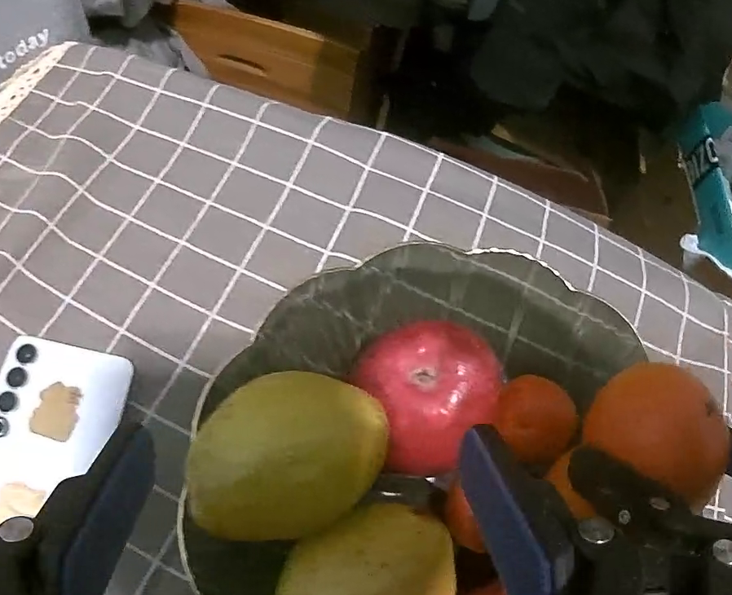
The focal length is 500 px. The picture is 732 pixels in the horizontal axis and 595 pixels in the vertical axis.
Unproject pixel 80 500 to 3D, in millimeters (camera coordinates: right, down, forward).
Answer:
(-50, 37, 73)

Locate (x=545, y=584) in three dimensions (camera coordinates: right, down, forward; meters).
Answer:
(0.031, 0.047, 0.069)

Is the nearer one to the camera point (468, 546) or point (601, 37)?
point (468, 546)

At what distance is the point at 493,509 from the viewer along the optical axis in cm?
9.5

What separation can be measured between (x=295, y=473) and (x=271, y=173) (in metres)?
0.207

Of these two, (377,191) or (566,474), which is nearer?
(566,474)

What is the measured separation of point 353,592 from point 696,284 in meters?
0.314

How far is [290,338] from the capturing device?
0.230 metres

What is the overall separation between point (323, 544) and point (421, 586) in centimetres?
4.0

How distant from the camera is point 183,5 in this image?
26.42 inches

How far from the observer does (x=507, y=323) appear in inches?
11.26

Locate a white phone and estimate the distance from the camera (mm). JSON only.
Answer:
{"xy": [37, 439], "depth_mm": 196}

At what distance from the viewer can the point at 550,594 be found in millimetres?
67

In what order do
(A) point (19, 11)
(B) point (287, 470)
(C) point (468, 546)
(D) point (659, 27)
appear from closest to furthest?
(B) point (287, 470), (C) point (468, 546), (A) point (19, 11), (D) point (659, 27)

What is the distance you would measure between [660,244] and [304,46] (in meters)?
0.556

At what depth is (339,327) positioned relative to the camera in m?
0.263

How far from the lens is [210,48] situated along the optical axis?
72.3cm

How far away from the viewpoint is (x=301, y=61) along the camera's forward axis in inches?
27.14
